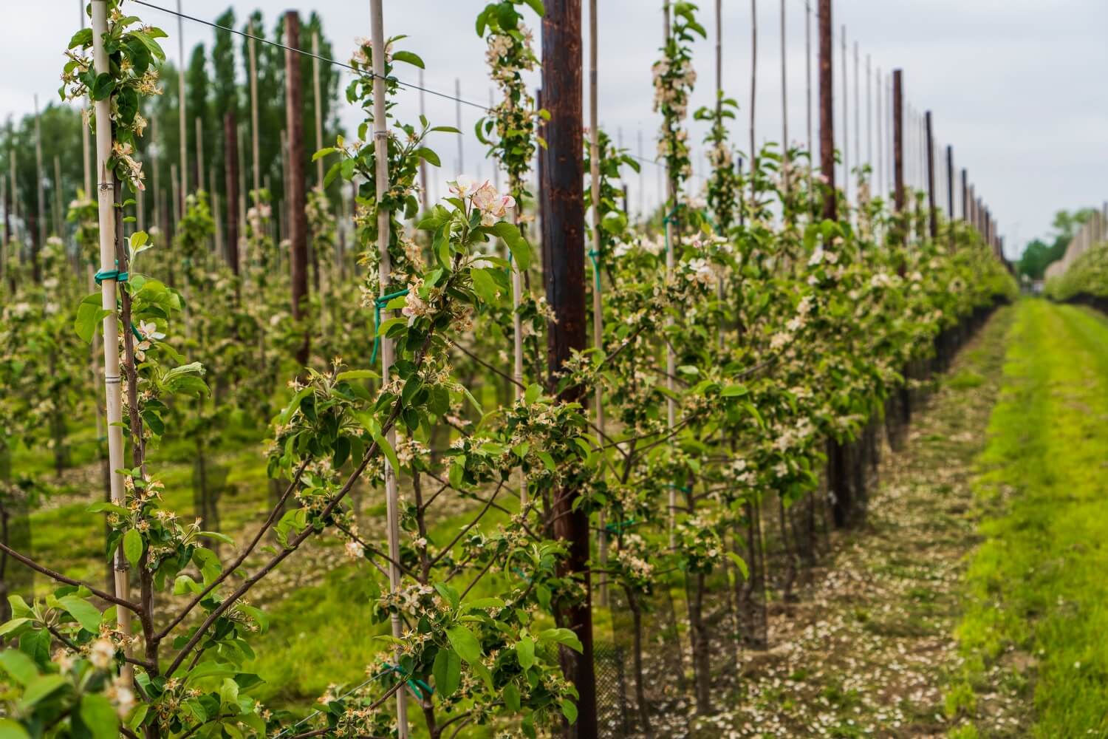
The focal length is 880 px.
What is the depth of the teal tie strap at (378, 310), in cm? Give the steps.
Opposite edges: (405, 288), (370, 363)
True size: about 22.1 cm
Size in pixels = sqrt((405 - 370)^2 + (363 - 288)^2) = 83 px
Distance from the camera = focal length * true size / size in pixels = 880 * 22.1 / 83 = 234.3 cm
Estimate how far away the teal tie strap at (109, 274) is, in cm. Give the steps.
Opposite edges: (93, 277), (128, 272)
True size: about 7.3 cm
Size in pixels = sqrt((128 - 93)^2 + (277 - 272)^2) = 35 px
Distance from the camera = focal length * true size / size in pixels = 880 * 7.3 / 35 = 183.5 cm
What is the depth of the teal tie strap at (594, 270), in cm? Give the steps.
Opposite edges: (593, 249), (595, 290)
True size: about 18.8 cm
Size in pixels = sqrt((595 - 593)^2 + (290 - 249)^2) = 41 px
Distance from the camera = focal length * true size / size in pixels = 880 * 18.8 / 41 = 403.5 cm
